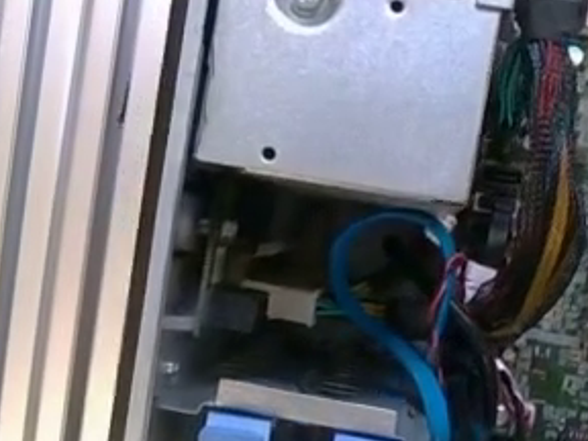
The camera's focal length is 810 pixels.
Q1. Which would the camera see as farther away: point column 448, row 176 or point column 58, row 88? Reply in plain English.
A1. That's point column 58, row 88.

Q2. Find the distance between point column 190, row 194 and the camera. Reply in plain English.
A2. Maybe 7.7 in.

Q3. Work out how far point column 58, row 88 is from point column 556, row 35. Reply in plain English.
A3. The distance is about 8.6 in.

